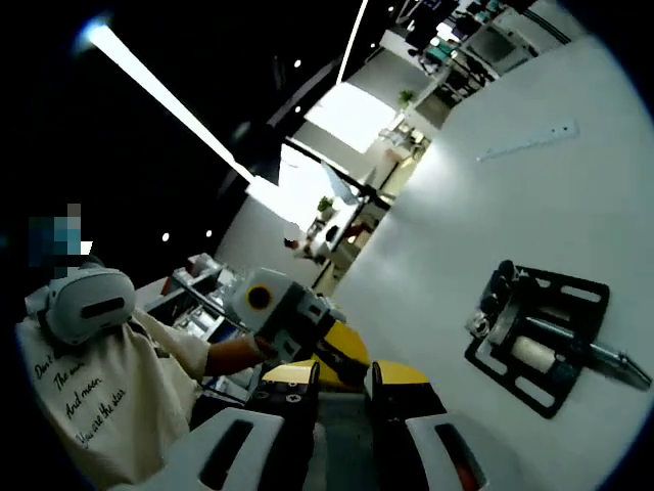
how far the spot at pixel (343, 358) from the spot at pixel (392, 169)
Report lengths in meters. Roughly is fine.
Roughly 4.78 meters.
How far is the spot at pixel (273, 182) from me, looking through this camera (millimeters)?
Roughly 1179 millimeters.
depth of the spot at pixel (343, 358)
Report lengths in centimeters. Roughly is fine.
Roughly 16 centimeters.
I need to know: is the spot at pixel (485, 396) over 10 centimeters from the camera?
Yes.
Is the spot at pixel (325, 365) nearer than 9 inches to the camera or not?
Yes.
